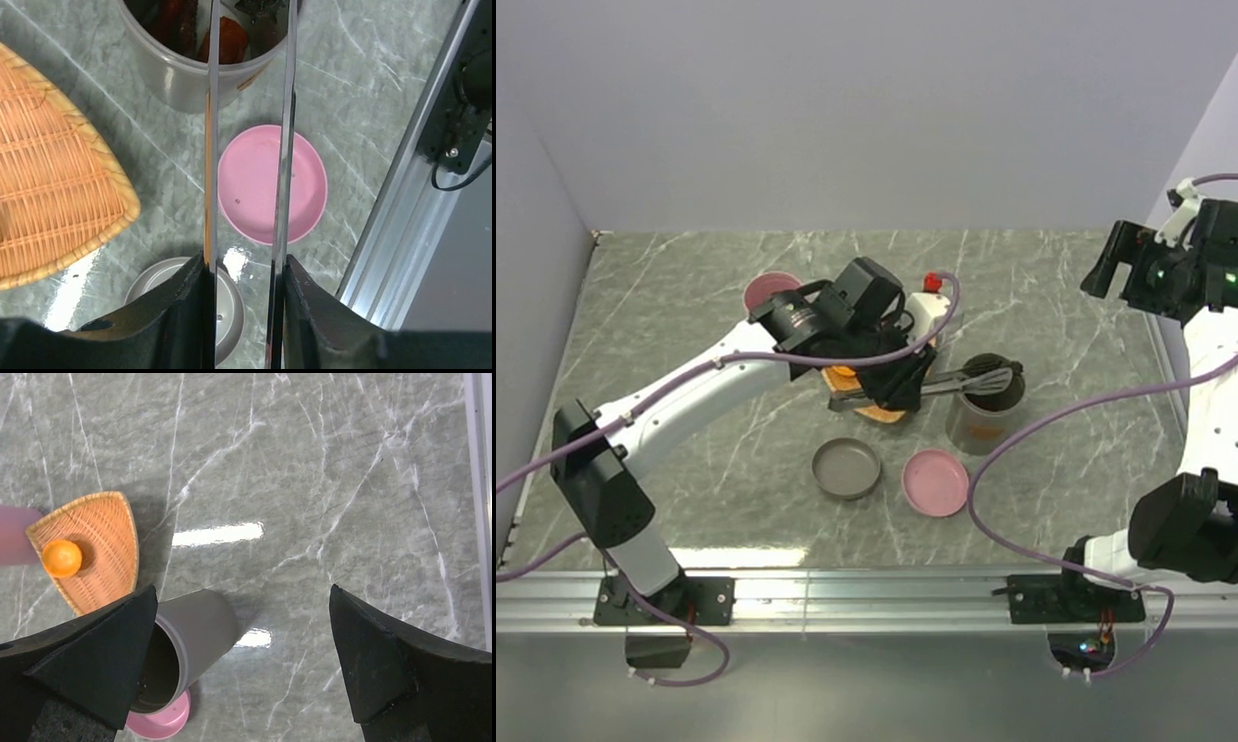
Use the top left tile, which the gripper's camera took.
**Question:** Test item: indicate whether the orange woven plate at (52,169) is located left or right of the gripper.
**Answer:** Pretty sure it's left.

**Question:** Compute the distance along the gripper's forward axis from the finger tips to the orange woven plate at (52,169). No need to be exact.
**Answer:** I'd say 14 centimetres.

